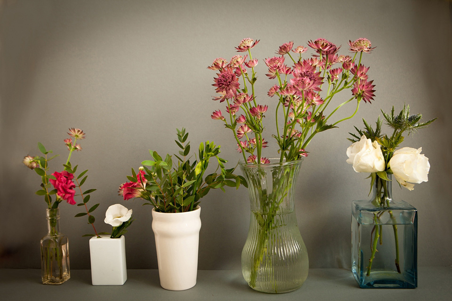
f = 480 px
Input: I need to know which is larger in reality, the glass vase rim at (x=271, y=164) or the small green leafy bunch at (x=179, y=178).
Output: The small green leafy bunch.
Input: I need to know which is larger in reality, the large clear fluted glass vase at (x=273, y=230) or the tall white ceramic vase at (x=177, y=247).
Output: The large clear fluted glass vase.
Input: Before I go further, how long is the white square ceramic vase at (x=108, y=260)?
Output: 79 mm.
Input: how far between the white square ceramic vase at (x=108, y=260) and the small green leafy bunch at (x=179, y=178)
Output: 173 mm.
